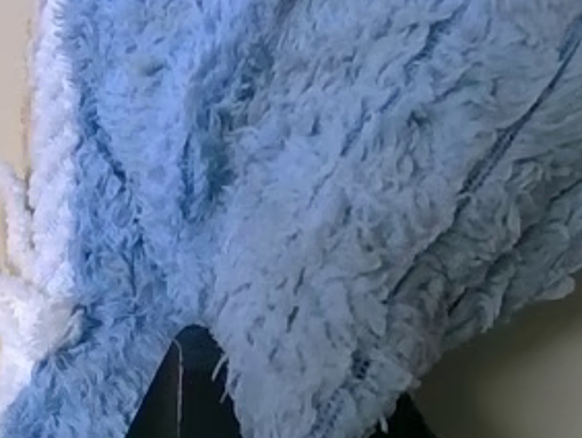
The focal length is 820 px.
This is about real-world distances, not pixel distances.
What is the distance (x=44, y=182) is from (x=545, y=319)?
83 millimetres

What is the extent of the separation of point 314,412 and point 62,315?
0.144 ft

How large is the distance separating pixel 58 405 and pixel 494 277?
60 millimetres

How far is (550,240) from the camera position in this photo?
0.353ft

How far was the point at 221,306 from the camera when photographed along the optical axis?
0.099 meters

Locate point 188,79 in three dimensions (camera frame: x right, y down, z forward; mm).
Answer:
(-14, -19, 111)

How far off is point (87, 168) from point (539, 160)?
0.062 metres

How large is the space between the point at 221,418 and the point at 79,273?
0.036 meters

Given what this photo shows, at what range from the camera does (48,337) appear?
110mm

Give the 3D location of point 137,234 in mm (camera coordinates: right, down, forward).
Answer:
(-22, 2, 115)

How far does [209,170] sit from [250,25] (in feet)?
0.067

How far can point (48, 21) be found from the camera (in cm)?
12.6

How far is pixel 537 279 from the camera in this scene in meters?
0.108

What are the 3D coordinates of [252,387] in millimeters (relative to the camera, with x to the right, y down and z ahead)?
(-4, 19, 90)

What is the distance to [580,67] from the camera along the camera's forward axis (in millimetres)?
104

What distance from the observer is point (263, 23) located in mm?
112

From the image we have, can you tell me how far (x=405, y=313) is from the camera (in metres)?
0.096

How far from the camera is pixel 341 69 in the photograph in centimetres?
10.7
